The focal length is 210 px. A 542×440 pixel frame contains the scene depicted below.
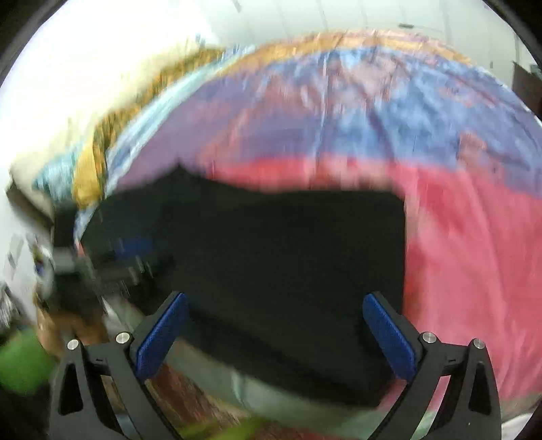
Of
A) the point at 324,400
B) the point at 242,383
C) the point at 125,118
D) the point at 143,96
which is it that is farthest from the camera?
the point at 143,96

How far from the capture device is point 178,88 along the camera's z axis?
28.09 inches

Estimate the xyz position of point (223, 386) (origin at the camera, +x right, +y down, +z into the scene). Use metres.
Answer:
(-0.042, 0.128, 0.134)

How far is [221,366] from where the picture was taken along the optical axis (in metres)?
0.142

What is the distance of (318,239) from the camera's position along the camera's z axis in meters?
0.173

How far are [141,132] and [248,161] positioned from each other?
60.7cm

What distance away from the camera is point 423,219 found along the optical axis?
17.1 cm

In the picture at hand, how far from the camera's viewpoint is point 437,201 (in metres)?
0.174

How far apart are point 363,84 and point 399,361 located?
48.9 cm

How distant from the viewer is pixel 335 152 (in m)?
0.264

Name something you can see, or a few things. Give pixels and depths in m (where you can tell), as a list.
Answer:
- pants (271, 257): 0.182 m
- bedsheet (457, 220)

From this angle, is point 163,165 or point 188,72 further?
point 188,72

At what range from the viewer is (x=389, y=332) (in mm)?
78

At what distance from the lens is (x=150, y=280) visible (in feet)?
0.669

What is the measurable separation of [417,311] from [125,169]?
735 mm

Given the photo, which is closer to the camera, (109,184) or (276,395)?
(276,395)

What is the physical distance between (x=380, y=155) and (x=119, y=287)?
0.353 m

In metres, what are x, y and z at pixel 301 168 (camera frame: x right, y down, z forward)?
(0.035, -0.084, 0.264)
